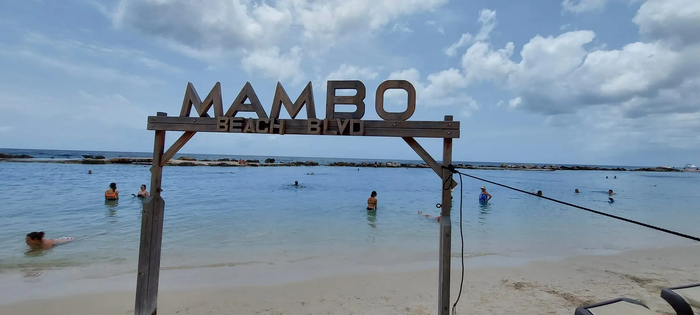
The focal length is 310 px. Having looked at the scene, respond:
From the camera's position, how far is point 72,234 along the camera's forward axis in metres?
9.11

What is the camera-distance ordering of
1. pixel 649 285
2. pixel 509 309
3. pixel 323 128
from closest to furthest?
1. pixel 323 128
2. pixel 509 309
3. pixel 649 285

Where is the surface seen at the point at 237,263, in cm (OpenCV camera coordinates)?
(-273, 258, 742)

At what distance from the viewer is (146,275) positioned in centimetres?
411

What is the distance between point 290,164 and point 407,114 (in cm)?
5712

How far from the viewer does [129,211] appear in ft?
42.3

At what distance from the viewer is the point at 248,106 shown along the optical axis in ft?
13.4

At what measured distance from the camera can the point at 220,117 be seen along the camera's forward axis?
4027 mm

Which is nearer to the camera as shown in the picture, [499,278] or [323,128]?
[323,128]

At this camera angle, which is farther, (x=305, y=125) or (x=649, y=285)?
(x=649, y=285)

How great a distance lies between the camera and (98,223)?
34.7 ft

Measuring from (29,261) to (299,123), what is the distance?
7.75 metres

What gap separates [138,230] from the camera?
9.94 m

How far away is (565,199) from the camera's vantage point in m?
22.1

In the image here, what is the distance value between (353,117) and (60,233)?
10616mm

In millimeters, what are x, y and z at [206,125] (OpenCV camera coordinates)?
(-1915, -427, 4094)

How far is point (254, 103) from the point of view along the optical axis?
4.09 meters

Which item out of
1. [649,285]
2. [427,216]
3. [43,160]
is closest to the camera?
[649,285]

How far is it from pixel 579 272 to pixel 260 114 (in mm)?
8220

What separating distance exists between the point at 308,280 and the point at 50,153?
103m

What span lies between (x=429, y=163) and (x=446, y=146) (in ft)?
0.99

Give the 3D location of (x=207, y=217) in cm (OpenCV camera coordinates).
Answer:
(-581, 243, 1248)
